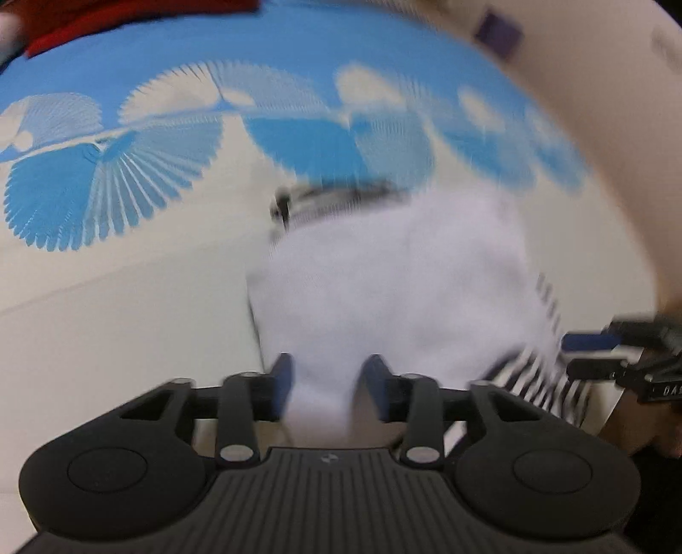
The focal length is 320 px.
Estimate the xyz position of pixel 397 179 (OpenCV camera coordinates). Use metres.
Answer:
(0.071, -0.122, 0.341)

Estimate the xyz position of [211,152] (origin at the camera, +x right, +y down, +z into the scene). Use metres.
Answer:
(-0.121, -0.132, 0.278)

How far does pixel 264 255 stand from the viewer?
0.238 meters

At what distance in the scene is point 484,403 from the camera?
7.6cm

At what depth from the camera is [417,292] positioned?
0.156 m

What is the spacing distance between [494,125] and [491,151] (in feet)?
0.490

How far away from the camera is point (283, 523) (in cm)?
4.1

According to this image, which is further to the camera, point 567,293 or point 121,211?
point 567,293

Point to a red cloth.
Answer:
[127, 18]

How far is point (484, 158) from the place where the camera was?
0.451 metres

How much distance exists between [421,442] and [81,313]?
0.724 feet

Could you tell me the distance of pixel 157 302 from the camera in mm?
195

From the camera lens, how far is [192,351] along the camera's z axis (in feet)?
0.613

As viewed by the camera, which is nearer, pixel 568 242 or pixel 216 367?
pixel 216 367

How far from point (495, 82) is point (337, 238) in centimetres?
103.0

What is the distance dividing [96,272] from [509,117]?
87.5 cm

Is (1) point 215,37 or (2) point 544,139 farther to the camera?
(2) point 544,139

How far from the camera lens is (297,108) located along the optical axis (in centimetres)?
35.7
